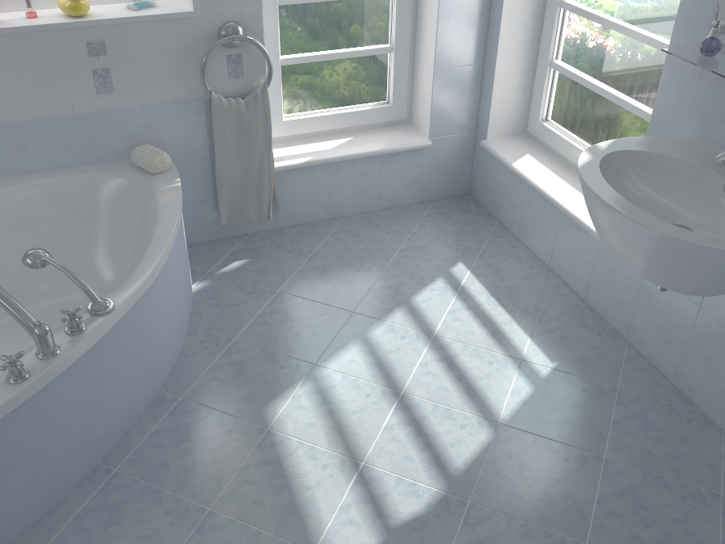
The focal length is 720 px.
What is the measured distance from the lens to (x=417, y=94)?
3370 millimetres

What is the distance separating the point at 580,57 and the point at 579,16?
161 mm

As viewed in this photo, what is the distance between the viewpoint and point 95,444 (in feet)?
7.01

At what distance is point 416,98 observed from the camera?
133 inches

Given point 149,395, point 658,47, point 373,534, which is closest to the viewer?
point 373,534

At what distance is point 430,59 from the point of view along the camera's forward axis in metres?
3.17

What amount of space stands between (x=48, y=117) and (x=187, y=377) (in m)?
1.12

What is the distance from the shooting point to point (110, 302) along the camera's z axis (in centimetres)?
208

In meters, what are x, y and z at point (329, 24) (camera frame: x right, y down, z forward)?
(-0.14, -1.07, 3.09)

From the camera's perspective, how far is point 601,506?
6.83 feet

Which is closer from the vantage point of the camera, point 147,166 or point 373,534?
point 373,534

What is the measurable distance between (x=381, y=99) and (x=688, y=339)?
5.71ft

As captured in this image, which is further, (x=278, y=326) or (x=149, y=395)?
(x=278, y=326)

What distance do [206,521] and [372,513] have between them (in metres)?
0.47

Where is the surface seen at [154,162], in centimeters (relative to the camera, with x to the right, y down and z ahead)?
(-80, -42, 273)

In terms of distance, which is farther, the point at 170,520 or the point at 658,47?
the point at 658,47

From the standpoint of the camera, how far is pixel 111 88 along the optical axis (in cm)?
270

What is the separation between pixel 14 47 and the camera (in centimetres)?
250

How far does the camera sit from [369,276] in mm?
3004

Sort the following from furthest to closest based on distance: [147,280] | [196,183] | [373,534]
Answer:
[196,183] → [147,280] → [373,534]

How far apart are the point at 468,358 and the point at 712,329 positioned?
0.80 meters

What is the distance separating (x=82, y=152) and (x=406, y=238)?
142 cm

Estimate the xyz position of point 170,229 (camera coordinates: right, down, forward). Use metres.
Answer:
(-0.65, -0.14, 2.44)
